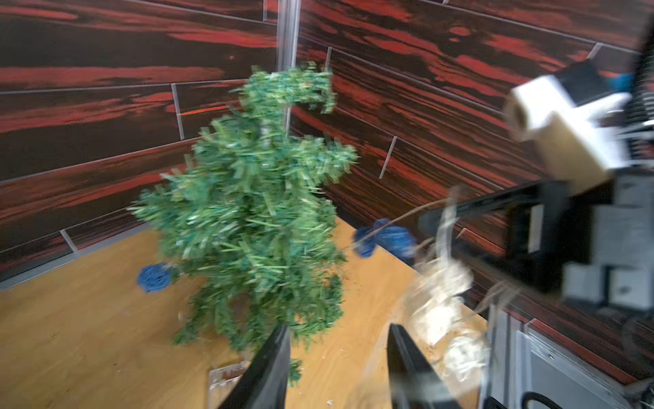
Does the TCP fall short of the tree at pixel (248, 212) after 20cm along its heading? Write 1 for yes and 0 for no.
0
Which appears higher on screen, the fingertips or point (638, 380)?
the fingertips
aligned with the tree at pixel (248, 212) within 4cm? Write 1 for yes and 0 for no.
0
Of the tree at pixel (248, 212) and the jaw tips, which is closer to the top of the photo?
the tree at pixel (248, 212)
